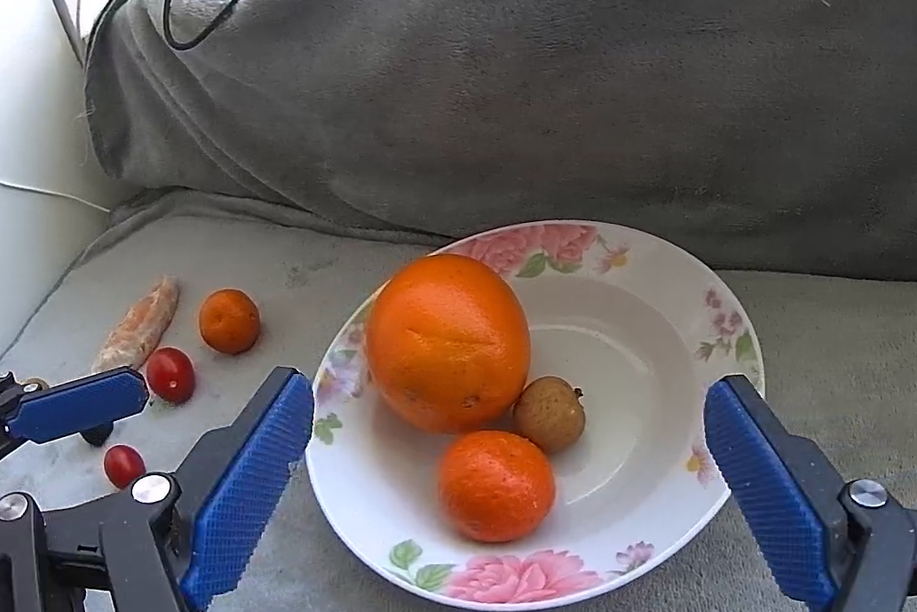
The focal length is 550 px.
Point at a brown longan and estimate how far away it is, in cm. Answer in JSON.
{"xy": [549, 413], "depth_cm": 18.8}
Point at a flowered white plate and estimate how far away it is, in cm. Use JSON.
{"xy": [644, 345], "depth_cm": 22.3}
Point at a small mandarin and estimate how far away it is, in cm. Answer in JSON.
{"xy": [498, 487], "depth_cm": 16.0}
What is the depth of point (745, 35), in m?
0.185
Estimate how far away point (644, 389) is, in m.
0.209
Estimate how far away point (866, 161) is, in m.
0.195
